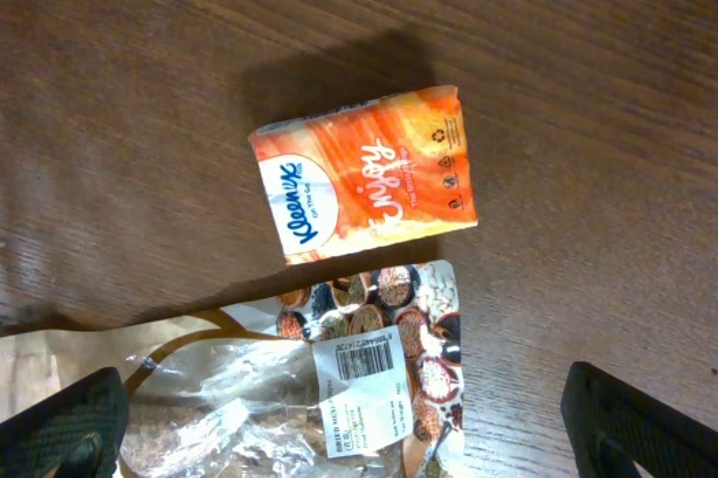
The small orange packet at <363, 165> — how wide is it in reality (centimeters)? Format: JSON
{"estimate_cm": 5.1}

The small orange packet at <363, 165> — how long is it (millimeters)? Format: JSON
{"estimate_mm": 72}

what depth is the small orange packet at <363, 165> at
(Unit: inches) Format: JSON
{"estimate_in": 6.2}

